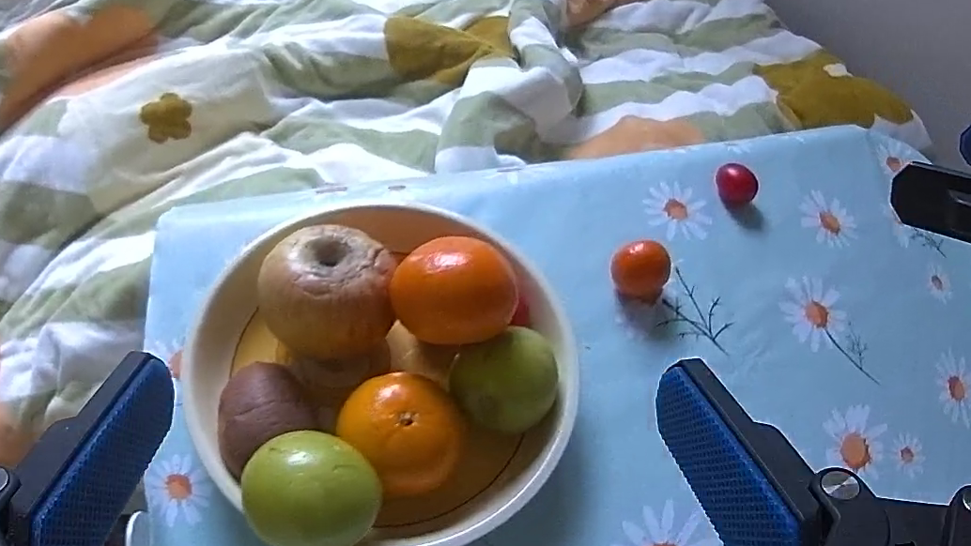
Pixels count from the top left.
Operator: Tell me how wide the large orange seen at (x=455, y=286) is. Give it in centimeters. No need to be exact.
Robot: 6cm
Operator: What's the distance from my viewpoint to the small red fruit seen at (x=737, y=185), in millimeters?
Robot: 384mm
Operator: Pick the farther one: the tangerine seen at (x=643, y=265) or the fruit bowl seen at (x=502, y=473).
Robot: The tangerine
